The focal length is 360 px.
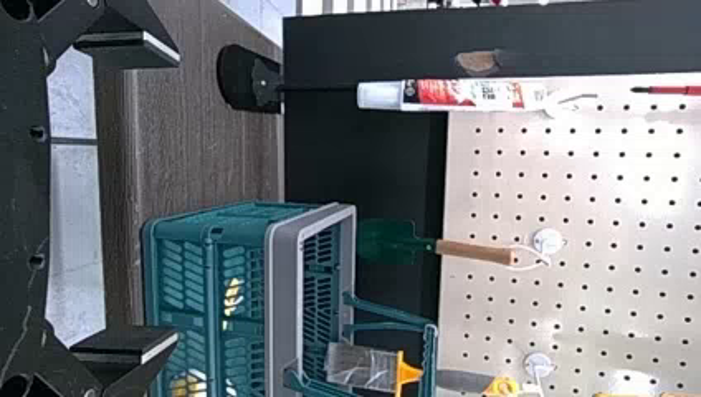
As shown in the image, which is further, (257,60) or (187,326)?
(257,60)

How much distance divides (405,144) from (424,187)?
71mm

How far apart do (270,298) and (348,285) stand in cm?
20.1

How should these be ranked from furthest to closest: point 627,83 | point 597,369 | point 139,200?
point 597,369
point 627,83
point 139,200

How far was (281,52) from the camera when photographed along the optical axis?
1.971 ft

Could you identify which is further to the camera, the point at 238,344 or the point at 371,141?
the point at 371,141

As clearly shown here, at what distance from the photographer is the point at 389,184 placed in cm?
55.7

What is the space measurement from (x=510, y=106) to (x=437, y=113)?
0.151 meters

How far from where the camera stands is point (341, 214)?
1.348 feet

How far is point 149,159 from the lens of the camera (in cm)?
32.9

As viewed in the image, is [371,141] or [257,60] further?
[371,141]

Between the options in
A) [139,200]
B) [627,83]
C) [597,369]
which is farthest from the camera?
[597,369]

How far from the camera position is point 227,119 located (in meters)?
0.449

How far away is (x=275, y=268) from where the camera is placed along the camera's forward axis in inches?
11.57

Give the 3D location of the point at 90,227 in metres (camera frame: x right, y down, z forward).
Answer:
(-0.754, 0.088, 1.026)

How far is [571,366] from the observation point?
47.9cm

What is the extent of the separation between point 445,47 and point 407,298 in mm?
384

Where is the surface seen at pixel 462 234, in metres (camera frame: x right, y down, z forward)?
(0.156, 0.052, 0.502)

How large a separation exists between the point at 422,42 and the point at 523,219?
29.6 cm

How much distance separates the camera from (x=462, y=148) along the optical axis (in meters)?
0.493

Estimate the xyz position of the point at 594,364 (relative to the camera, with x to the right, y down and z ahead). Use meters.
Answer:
(0.324, 0.223, 0.472)

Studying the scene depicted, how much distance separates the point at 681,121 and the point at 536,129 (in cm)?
16.1

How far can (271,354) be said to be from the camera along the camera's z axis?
0.982ft
